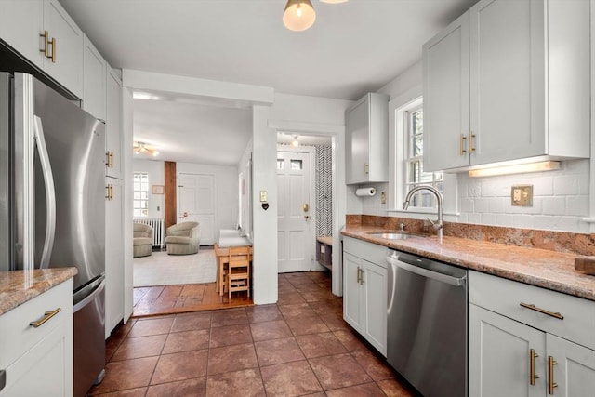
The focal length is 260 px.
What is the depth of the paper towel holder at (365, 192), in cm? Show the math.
Edges: (355, 192), (376, 191)
Real size ~ 24.7 cm
Size in the image = sqrt((376 - 355)**2 + (192 - 191)**2) = 21 px
Depth = focal length * real size / size in the image = 260 * 24.7 / 21 = 305.8 cm
